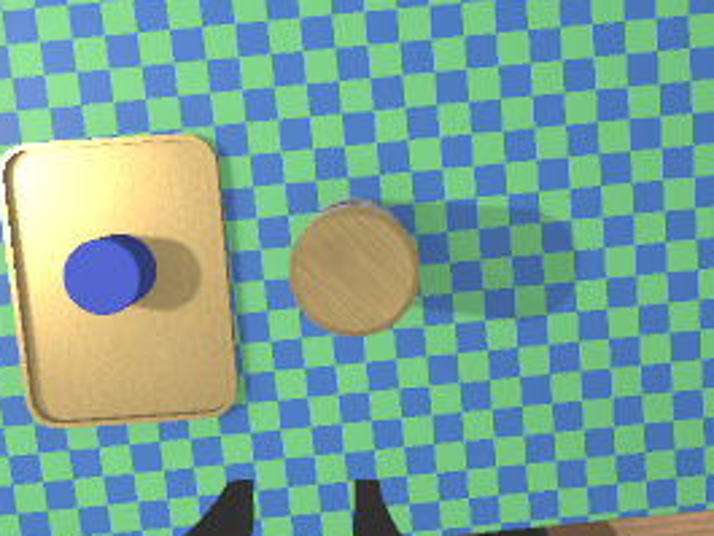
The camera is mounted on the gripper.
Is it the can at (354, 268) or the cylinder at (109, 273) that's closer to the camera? the can
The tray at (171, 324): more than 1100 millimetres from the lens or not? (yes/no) No
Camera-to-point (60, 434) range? 515 millimetres.
